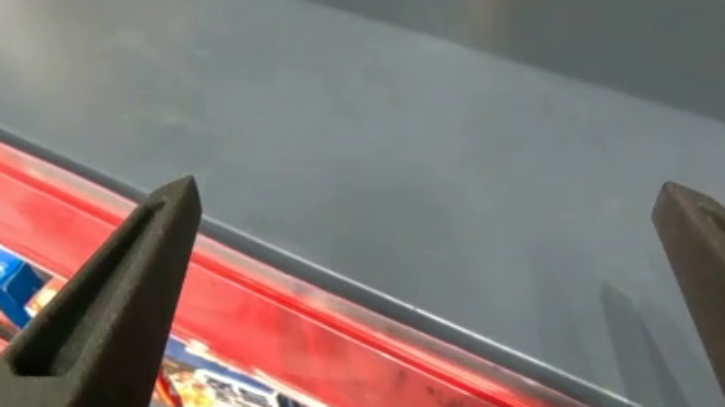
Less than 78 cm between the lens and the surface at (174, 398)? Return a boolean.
True
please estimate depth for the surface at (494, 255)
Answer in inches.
7.7 in.
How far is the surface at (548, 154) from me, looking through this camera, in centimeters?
22.7 cm.
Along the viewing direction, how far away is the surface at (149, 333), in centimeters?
9.7 cm.
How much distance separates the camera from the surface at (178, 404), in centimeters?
57.5 cm.
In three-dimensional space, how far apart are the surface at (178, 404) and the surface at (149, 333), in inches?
20.8 in.
